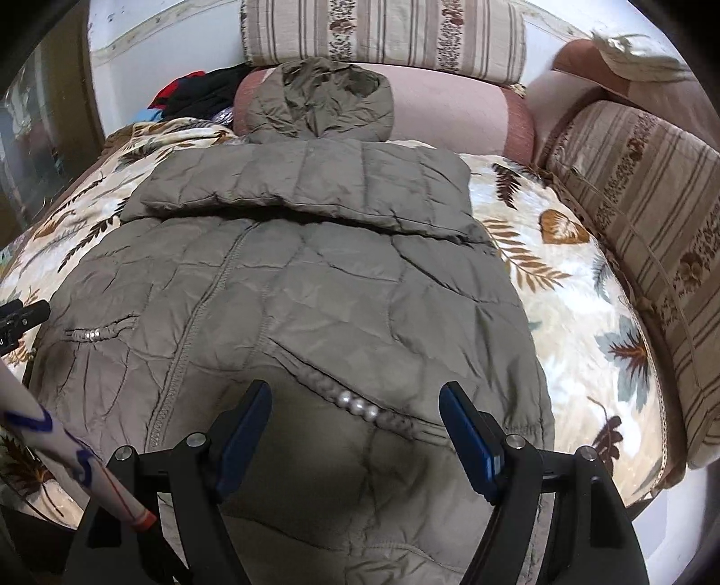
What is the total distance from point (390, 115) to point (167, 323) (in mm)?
494

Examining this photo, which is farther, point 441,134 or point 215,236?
point 441,134

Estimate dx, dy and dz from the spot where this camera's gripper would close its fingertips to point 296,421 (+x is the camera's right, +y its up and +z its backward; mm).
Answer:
(-36, -28, -21)

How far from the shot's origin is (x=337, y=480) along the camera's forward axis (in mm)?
135

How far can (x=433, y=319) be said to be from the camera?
0.199 meters

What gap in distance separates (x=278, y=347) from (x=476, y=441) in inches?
5.34

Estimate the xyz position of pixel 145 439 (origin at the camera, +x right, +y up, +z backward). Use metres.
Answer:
(-0.140, -0.086, -0.129)

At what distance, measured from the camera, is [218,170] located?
276mm

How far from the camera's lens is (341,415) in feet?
0.514

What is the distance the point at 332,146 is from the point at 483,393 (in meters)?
0.328

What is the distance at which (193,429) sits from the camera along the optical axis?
0.140m

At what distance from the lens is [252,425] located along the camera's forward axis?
8.4cm

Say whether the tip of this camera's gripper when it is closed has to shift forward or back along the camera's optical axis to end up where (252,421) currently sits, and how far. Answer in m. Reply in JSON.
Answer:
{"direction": "back", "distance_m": 0.044}

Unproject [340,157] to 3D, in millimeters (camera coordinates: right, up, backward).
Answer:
(-18, 184, -297)

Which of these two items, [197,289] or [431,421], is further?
[197,289]

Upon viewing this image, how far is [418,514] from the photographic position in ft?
0.404

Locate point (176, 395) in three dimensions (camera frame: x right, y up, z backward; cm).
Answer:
(-12.0, -5.7, -15.1)

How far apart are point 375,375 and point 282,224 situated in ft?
0.625

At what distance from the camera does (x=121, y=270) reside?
0.218m

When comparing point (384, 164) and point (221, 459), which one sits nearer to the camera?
point (221, 459)

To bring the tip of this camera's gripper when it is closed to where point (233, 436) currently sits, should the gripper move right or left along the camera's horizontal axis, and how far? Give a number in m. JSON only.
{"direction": "left", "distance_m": 0.038}

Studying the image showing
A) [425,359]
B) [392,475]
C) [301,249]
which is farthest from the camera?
[301,249]

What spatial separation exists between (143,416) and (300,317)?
0.451 feet

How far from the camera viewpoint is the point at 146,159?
471mm

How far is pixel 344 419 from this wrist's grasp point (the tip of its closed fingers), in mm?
39

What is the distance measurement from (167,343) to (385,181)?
0.263 meters

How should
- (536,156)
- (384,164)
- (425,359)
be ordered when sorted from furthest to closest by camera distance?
(536,156) > (384,164) > (425,359)
